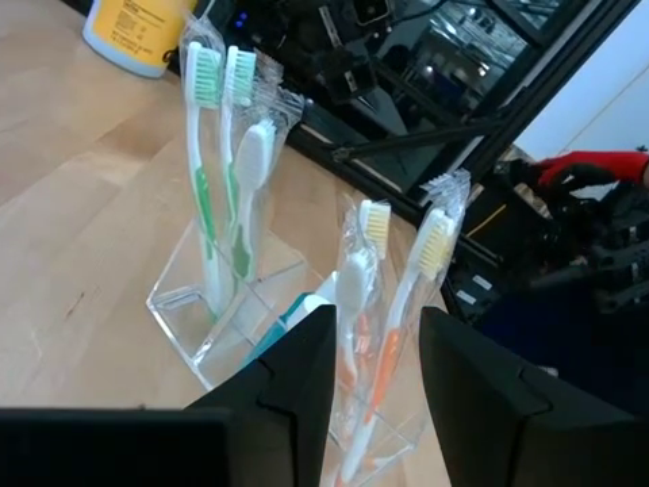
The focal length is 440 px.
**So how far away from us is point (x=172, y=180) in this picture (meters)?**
Maybe 0.444 m.

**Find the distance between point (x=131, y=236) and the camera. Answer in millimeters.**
I'd estimate 348 mm.

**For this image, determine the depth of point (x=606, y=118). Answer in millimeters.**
The depth is 2434 mm.

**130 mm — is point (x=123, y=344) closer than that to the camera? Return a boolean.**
false

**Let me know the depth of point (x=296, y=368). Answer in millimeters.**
Maybe 71 mm.

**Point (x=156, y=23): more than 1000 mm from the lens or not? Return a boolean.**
false

